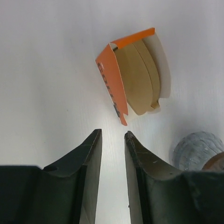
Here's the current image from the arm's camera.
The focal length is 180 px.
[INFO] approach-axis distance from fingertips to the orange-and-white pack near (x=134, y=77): 11.5 centimeters
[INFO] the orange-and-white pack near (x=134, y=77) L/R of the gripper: right
